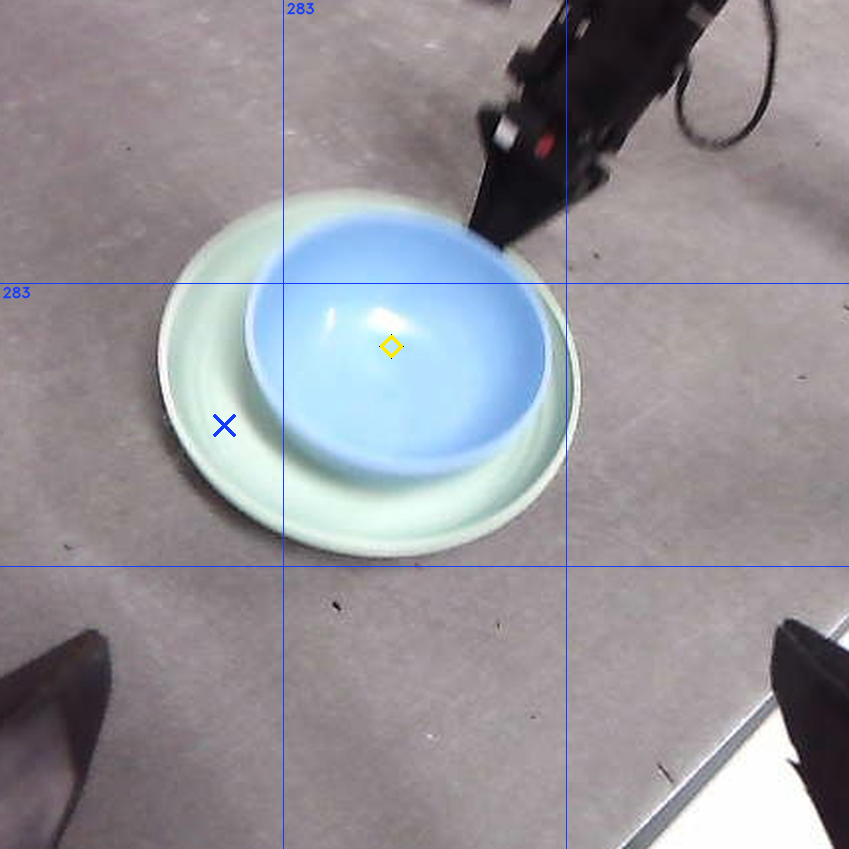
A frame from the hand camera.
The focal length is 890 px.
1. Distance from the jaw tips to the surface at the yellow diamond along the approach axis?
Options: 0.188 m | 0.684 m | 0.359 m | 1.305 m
0.359 m
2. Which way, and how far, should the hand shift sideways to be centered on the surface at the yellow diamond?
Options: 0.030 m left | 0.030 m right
0.030 m left
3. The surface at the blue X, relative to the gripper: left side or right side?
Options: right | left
left
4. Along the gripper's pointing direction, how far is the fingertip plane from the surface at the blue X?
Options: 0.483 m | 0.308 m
0.308 m
